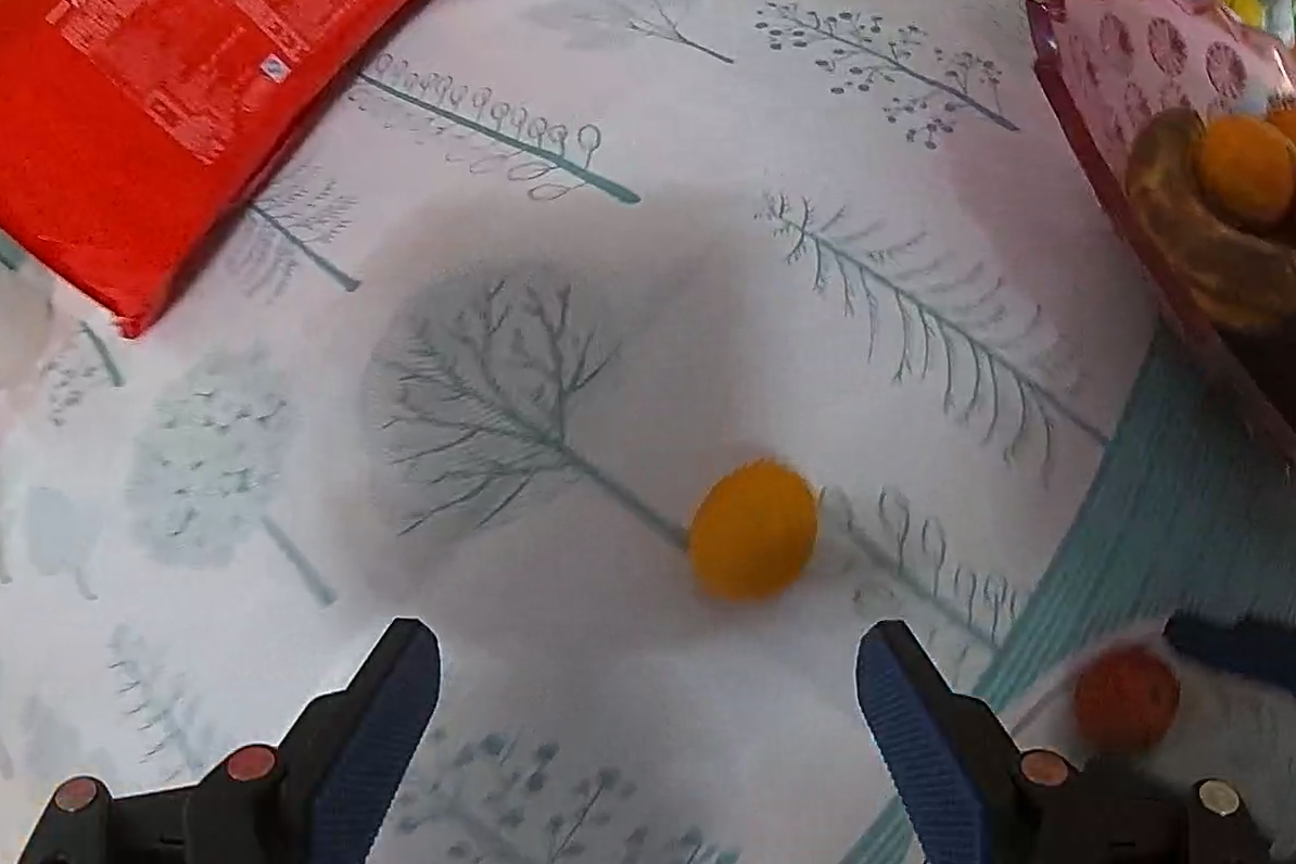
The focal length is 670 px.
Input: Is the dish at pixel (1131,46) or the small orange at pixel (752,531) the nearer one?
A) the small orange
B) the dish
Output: A) the small orange
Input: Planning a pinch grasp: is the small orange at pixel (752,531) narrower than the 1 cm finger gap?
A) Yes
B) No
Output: B) No
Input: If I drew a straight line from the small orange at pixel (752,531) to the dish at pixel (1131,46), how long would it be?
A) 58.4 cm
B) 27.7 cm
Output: B) 27.7 cm
